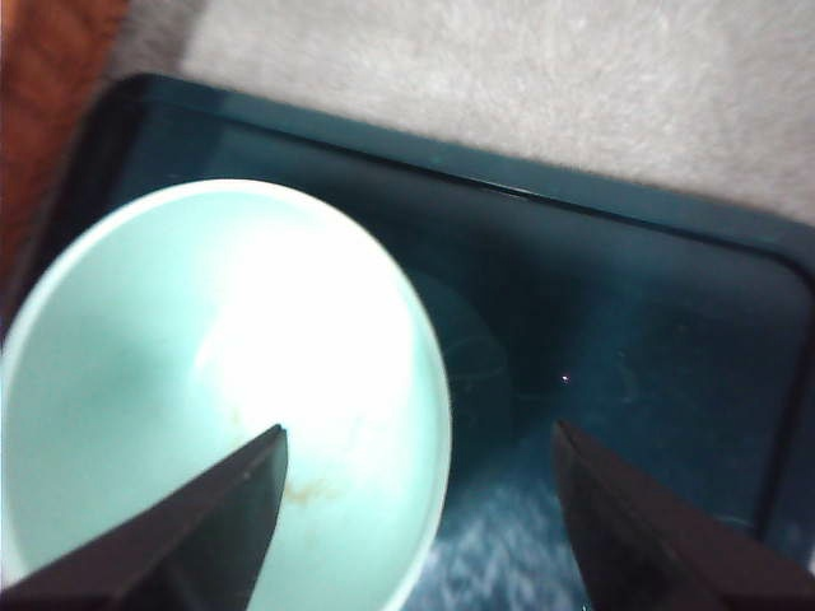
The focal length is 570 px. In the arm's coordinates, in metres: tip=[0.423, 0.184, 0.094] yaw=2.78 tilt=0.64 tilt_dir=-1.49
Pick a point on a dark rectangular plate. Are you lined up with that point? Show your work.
Dark rectangular plate: at (611, 320)
Spot straight below the gripper: (430, 440)
Offset right in the picture ≈ 0.042 m
Offset up in the picture ≈ 0.035 m
Picture right, in the arm's axes = (cos(yaw), sin(yaw)) = (cos(2.78), sin(2.78)) = (-0.935, 0.354)
Picture up, in the arm's axes = (-sin(yaw), cos(yaw)) = (-0.354, -0.935)
Move = offset right * picture right + offset up * picture up = 0.042 * (-0.935, 0.354) + 0.035 * (-0.354, -0.935) = (-0.052, -0.018) m
Target = tip + move = (0.423, 0.184) + (-0.052, -0.018) = (0.371, 0.166) m
Distance to move = sqrt((-0.052)^2 + (-0.018)^2) = 0.055 m
Lined up (within 0.02 m)? 0.055 >= 0.02, so no
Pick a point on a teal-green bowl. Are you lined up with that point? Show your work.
Teal-green bowl: at (192, 383)
Spot straight below the gripper: (430, 440)
Offset right in the picture ≈ -0.089 m
Offset up in the picture ≈ 0.015 m
Picture right, in the arm's axes = (cos(yaw), sin(yaw)) = (cos(2.78), sin(2.78)) = (-0.935, 0.354)
Picture up, in the arm's axes = (-sin(yaw), cos(yaw)) = (-0.354, -0.935)
Move = offset right * picture right + offset up * picture up = -0.089 * (-0.935, 0.354) + 0.015 * (-0.354, -0.935) = (0.078, -0.046) m
Target = tip + move = (0.423, 0.184) + (0.078, -0.046) = (0.501, 0.138) m
Distance to move = sqrt(0.078^2 + (-0.046)^2) = 0.091 m
Lined up (within 0.02 m)? 0.091 >= 0.02, so no
